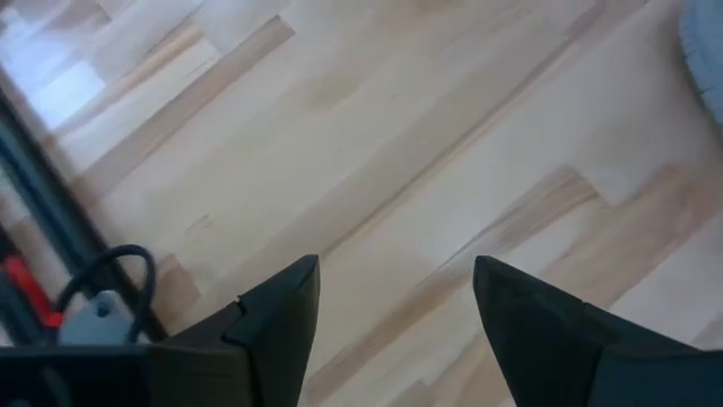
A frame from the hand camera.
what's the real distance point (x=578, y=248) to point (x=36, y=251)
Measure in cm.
35.6 cm
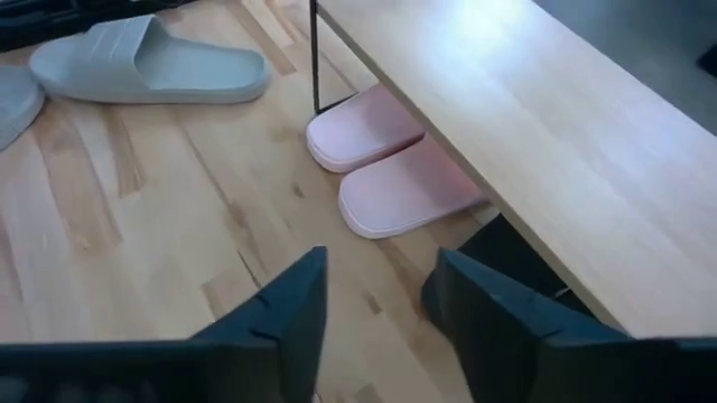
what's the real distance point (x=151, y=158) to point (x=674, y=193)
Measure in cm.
48.4 cm
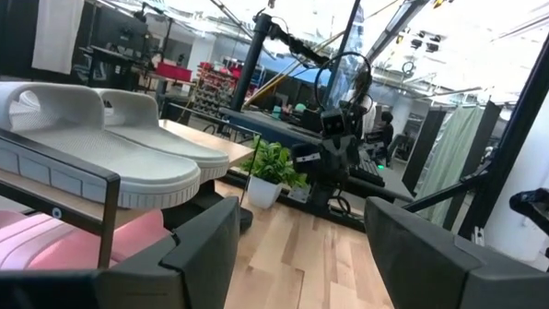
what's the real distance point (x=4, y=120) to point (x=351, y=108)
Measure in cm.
52.9 cm
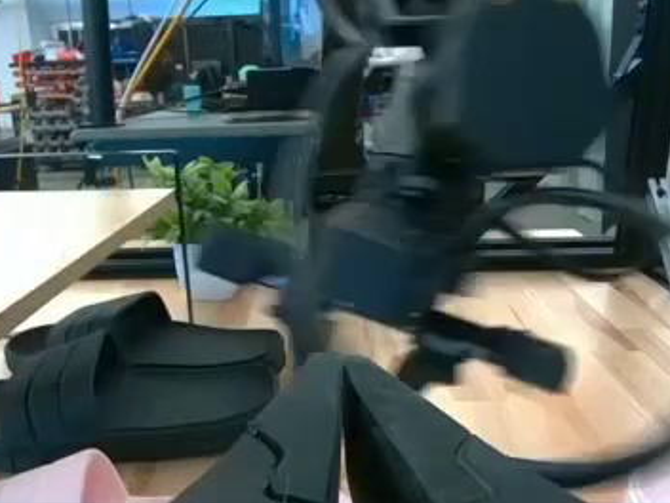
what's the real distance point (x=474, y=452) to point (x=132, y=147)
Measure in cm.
110.0 cm
